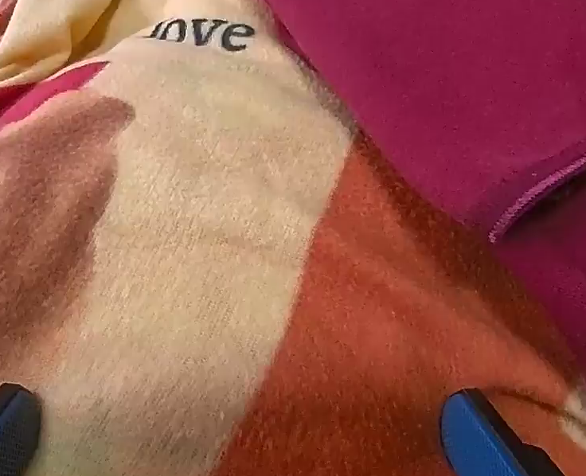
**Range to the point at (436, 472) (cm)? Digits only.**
9.5

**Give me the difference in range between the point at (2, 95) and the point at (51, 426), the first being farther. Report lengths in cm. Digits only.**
8.3

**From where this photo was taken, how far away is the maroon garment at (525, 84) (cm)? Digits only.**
10.5

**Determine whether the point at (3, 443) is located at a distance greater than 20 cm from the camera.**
no

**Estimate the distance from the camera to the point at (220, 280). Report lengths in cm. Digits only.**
11.8

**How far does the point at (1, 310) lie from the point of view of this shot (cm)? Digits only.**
10.9

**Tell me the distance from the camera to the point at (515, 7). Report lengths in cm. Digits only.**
11.1

